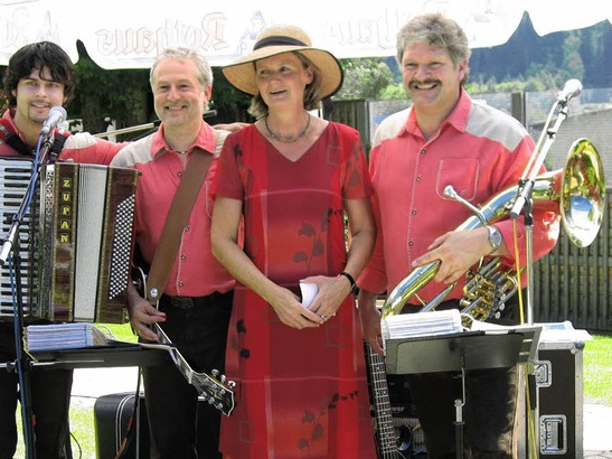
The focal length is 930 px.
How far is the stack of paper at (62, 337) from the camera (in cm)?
339.6
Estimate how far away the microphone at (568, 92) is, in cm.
343.8
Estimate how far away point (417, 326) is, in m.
3.121
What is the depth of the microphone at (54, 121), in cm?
366.2
